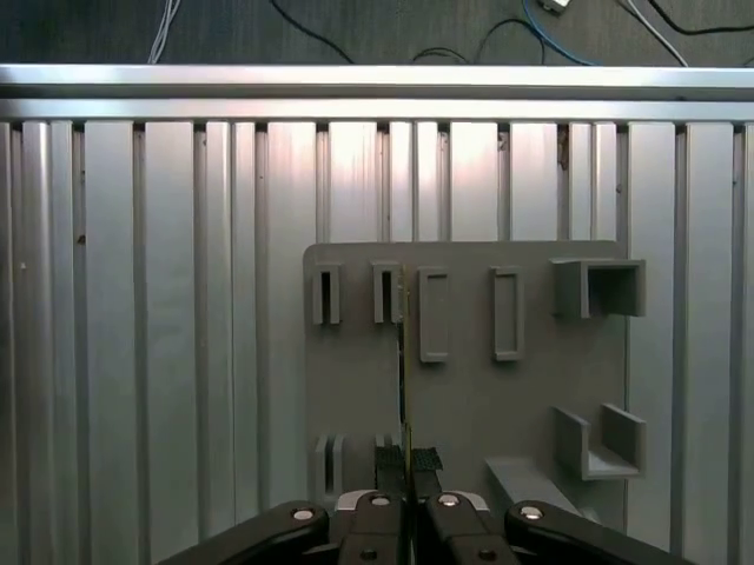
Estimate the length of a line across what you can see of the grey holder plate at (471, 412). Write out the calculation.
Actual span ≈ 20.7 cm
Opposite edges: (306, 384), (624, 384)
Apparent span = 624 − 306 = 318 px
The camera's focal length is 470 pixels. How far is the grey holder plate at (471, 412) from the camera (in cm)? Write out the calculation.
Distance from the camera = focal length × actual span / apparent span = 470 × 20.7 / 318 = 30.6 cm
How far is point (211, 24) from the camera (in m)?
1.129
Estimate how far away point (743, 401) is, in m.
0.311
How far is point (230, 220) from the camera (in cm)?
30.7
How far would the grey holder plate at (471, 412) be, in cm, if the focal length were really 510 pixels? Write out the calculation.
Distance from the camera = focal length × actual span / apparent span = 510 × 20.7 / 318 = 33.2 cm
